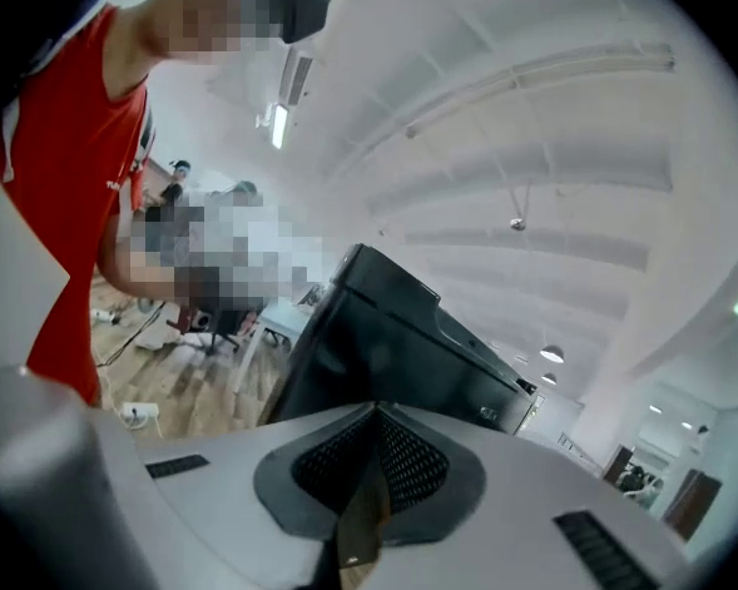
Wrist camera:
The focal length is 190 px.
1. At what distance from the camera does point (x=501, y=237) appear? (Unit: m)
About 3.11 m.
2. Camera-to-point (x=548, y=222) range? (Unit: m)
About 2.13 m.
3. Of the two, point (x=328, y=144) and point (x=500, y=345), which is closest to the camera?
Point (x=328, y=144).
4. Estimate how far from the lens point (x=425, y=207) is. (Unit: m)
About 3.71 m.
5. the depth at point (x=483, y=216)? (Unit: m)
About 2.99 m.
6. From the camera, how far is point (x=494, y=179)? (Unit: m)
About 2.13 m.
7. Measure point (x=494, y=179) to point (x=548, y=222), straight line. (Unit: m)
About 1.10 m.
